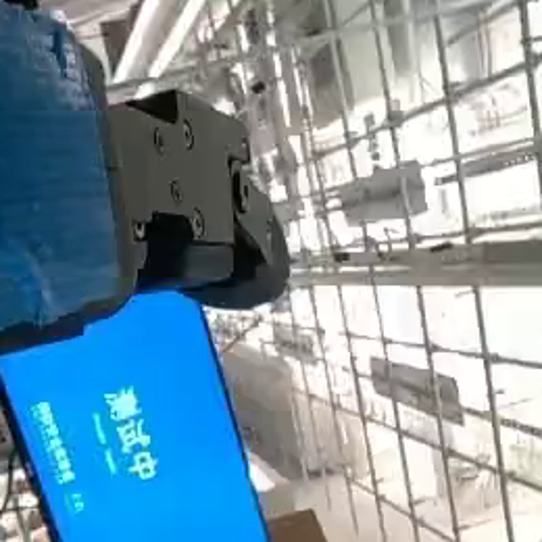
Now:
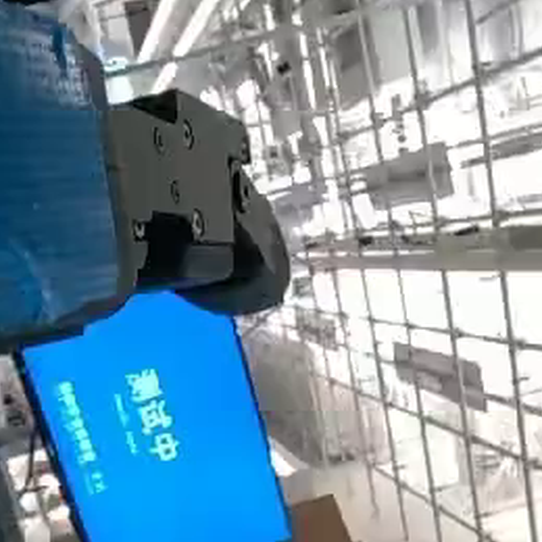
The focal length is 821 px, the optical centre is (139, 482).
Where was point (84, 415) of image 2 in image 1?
[62, 435]
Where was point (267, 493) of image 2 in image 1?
[247, 507]
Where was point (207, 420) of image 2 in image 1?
[186, 437]
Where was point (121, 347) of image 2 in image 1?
[100, 364]
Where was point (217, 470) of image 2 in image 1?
[197, 487]
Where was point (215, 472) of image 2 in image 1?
[195, 489]
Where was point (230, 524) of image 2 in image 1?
[210, 541]
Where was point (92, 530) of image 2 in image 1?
out of view
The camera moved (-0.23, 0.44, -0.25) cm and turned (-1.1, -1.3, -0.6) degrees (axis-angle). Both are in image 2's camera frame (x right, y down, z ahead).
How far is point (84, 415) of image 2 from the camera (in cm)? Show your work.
Same point in image 1: (62, 435)
Lens distortion: small
Corrected for the turn = (62, 435) rotated by (1.1, 1.3, 0.6) degrees = (81, 419)
Parallax in y = 419 - 415 = 4 px, too small to triangulate
Estimated depth: about 133.4 cm
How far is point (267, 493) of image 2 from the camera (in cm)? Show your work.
Same point in image 1: (247, 507)
Lens distortion: small
Corrected for the turn = (247, 507) rotated by (1.1, 1.3, 0.6) degrees = (266, 493)
Parallax in x = 266 - 267 = -1 px, too small to triangulate
Estimated depth: about 142.2 cm
